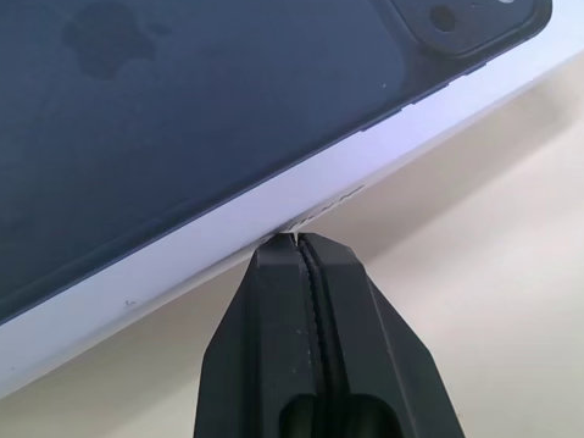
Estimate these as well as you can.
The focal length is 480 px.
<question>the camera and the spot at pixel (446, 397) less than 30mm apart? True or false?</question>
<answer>false</answer>
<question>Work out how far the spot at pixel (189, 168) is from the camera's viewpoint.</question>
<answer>90mm</answer>
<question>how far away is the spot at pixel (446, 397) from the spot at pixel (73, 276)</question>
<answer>63mm</answer>
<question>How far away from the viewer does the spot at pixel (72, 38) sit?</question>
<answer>89mm</answer>
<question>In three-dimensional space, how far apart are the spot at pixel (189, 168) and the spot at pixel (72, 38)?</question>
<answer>34mm</answer>
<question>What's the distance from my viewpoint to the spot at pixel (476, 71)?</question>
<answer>108mm</answer>
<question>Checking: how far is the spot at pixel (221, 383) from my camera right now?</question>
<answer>63mm</answer>
